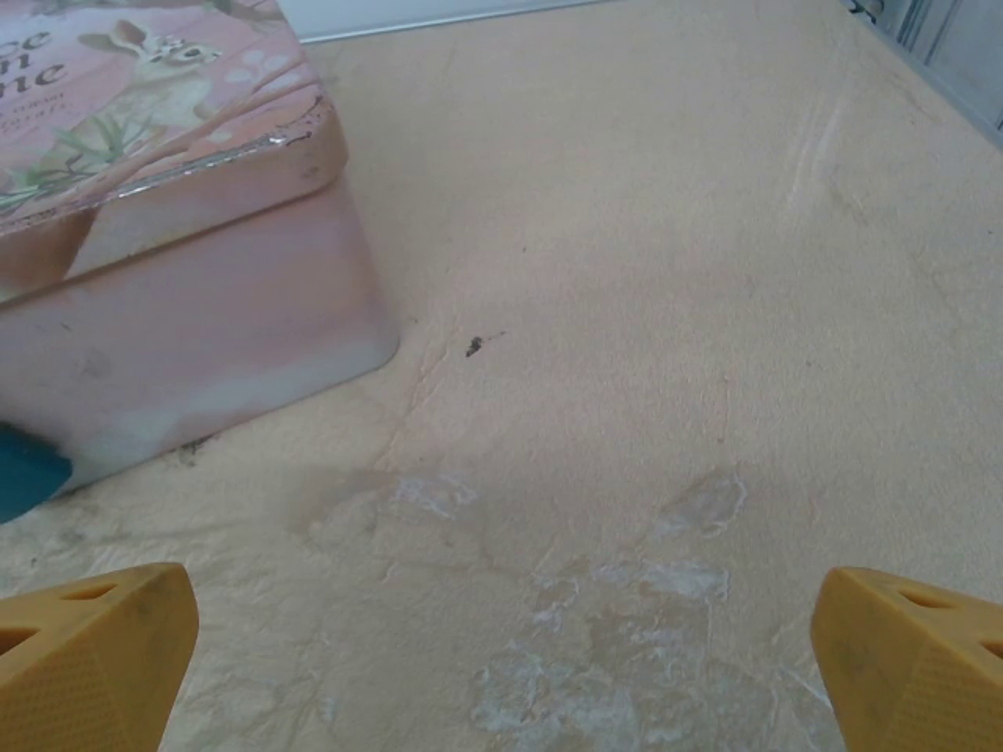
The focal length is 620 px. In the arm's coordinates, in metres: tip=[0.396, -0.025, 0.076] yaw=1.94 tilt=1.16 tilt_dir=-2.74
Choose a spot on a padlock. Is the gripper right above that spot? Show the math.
Padlock: pixel (24, 475)
Where the gripper would land: (523, 692)
Offset right in the picture ≈ -0.131 m
Offset up in the picture ≈ 0.047 m
Picture right, in the arm's axes = (cos(yaw), sin(yaw)) = (cos(1.94), sin(1.94)) = (-0.361, 0.933)
Picture up, in the arm's axes = (-sin(yaw), cos(yaw)) = (-0.933, -0.361)
Move = offset right · picture right + offset up · picture up = -0.131 · (-0.361, 0.933) + 0.047 · (-0.933, -0.361) = (0.003, -0.139) m
Target = tip + move = (0.396, -0.025) + (0.003, -0.139) = (0.399, -0.164) m
Length of the move = √(0.003² + (-0.139)²) = 0.139 m
Lined up (within 0.02 m)? 0.139 ≥ 0.02, so no
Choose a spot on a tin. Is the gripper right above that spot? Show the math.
Tin: pixel (190, 300)
Where the gripper would land: (523, 692)
Offset right in the picture ≈ -0.081 m
Offset up in the picture ≈ 0.079 m
Picture right, in the arm's axes = (cos(yaw), sin(yaw)) = (cos(1.94), sin(1.94)) = (-0.361, 0.933)
Picture up, in the arm's axes = (-sin(yaw), cos(yaw)) = (-0.933, -0.361)
Move = offset right · picture right + offset up · picture up = -0.081 · (-0.361, 0.933) + 0.079 · (-0.933, -0.361) = (-0.044, -0.104) m
Target = tip + move = (0.396, -0.025) + (-0.044, -0.104) = (0.352, -0.129) m
Length of the move = √((-0.044)² + (-0.104)²) = 0.113 m
Lined up (within 0.02 m)? 0.113 ≥ 0.02, so no
